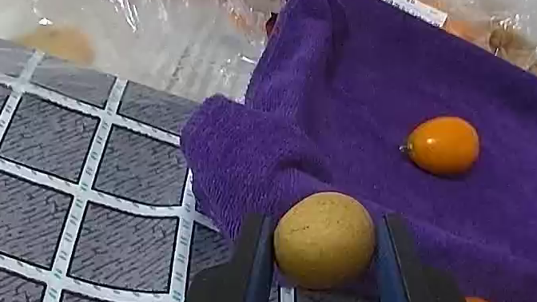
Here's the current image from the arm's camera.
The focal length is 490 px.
Input: Would a coin placed midway between the small yellow-green fruit located at (324, 241) and the smooth oval orange fruit located at (443, 145) be on the right of the smooth oval orange fruit located at (443, 145) in the photo?
A. no B. yes
Output: A
Input: If the two objects were actually the same size, which would look smaller in the image, the smooth oval orange fruit located at (443, 145) or the small yellow-green fruit located at (324, 241)?
A. the small yellow-green fruit B. the smooth oval orange fruit
Output: B
Input: Would turning the camera to the right make the smooth oval orange fruit located at (443, 145) drift toward the edge of the frame?
A. no B. yes
Output: A
